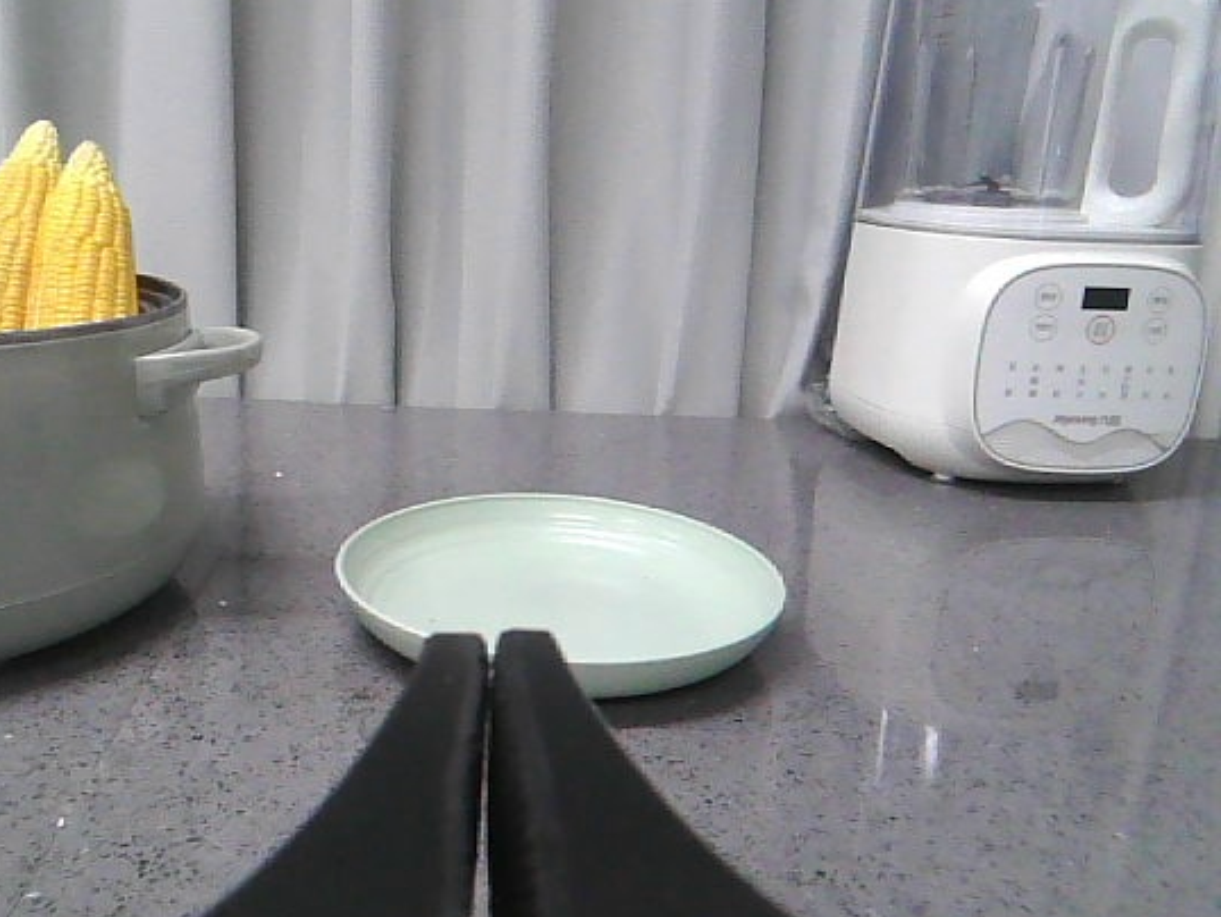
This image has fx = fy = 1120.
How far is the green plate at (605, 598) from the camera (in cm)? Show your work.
Actual size ≈ 19.5 cm
Edges: (346, 542), (766, 633)
Size in pixels = √((766 − 346)² + (633 − 542)²) = 430 px
Distance from the camera = focal length × actual size ÷ size in pixels = 1120 × 19.5 ÷ 430 = 50.8 cm
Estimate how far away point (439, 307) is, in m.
0.911
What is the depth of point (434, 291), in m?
0.908
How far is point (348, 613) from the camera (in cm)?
50.9
